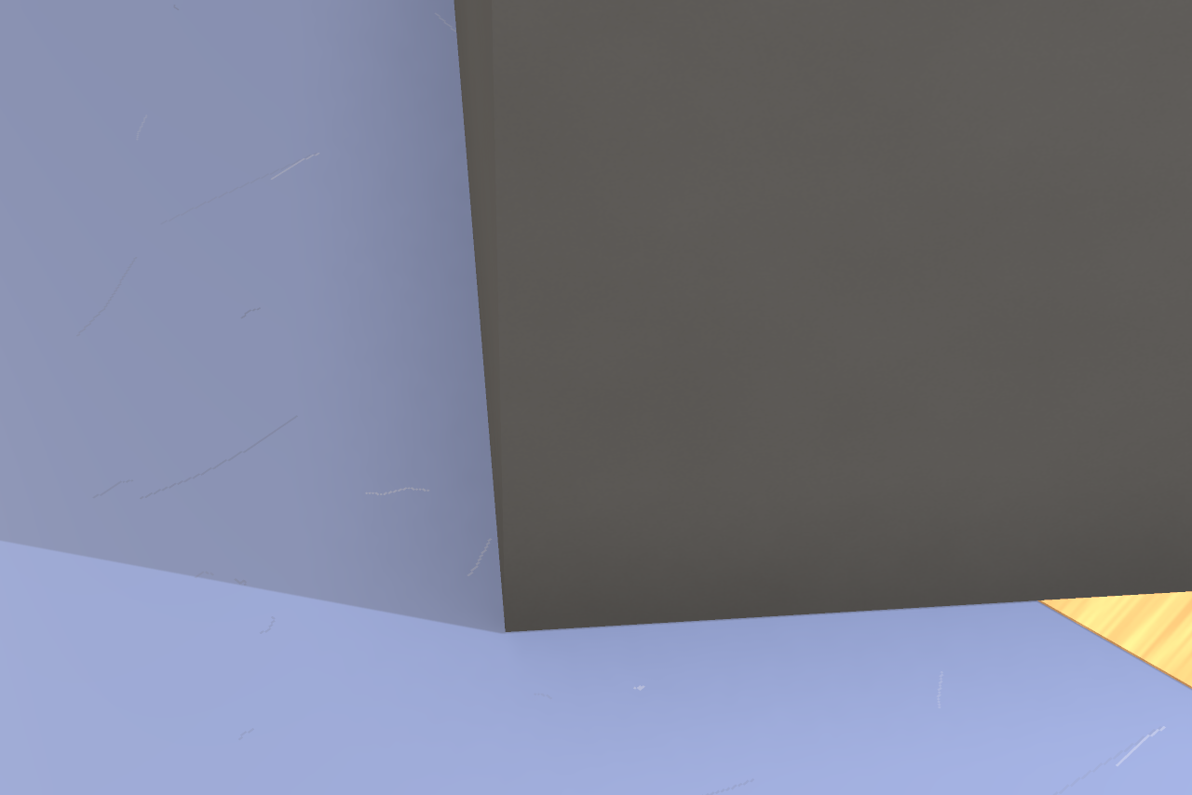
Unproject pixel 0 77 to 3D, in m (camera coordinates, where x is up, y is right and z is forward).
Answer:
(0.073, -0.137, 0.657)

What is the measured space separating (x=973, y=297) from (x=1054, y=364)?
0.93 inches

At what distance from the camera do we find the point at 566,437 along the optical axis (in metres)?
0.504

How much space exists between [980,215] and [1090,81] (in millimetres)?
31

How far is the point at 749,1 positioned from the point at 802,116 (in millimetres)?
25

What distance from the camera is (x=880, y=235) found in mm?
476

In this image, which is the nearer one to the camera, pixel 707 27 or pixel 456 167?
pixel 707 27

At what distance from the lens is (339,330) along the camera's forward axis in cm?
59.9

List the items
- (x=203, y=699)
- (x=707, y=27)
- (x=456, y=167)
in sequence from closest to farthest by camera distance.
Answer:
(x=707, y=27) < (x=203, y=699) < (x=456, y=167)

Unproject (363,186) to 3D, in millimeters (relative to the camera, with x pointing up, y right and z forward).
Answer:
(47, -51, 631)

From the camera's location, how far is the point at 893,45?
448mm

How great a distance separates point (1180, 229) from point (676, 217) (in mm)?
86

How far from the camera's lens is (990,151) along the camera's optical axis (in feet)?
1.526

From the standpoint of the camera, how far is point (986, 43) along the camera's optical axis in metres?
0.449

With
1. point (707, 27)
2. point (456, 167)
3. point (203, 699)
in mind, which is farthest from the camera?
point (456, 167)

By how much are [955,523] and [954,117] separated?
9.8cm

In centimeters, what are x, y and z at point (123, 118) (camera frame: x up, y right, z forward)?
(6.3, -10.7, 64.7)

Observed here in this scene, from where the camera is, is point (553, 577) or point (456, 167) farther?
point (456, 167)

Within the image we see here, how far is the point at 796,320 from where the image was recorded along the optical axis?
0.489 meters

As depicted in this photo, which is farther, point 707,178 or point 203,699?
point 203,699

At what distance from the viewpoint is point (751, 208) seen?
1.541 feet

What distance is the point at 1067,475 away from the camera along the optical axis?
20.58 inches
